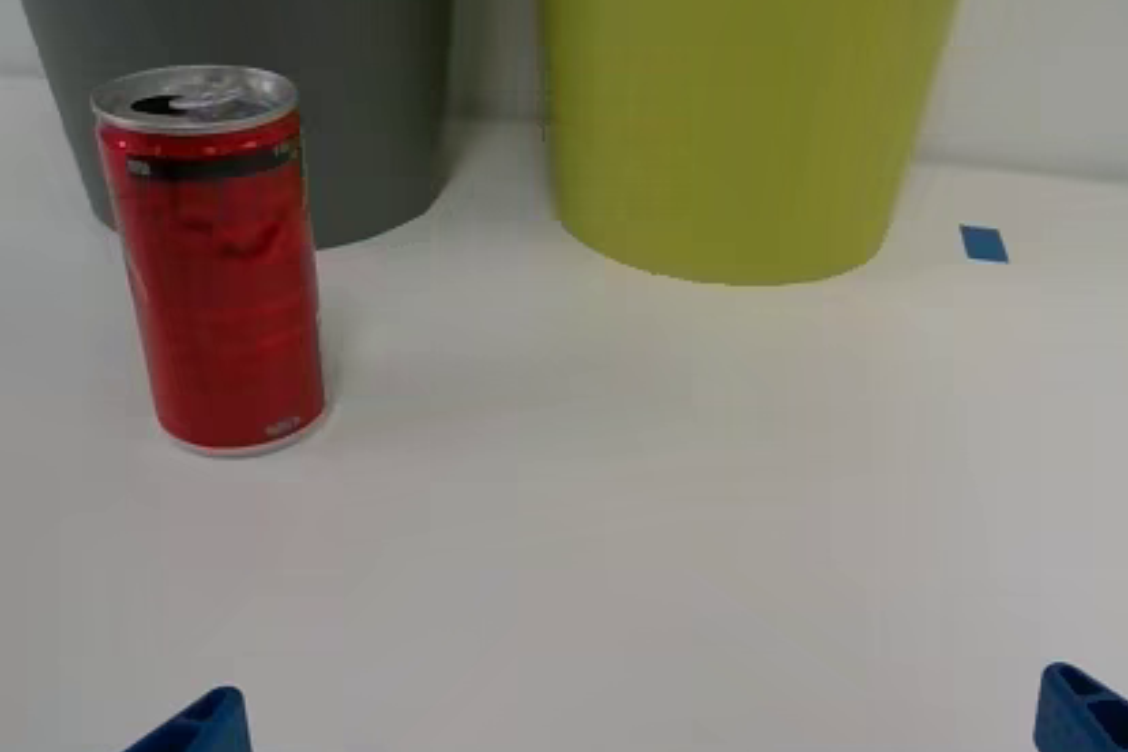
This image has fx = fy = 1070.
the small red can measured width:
2 inches.
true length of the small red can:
4 inches.
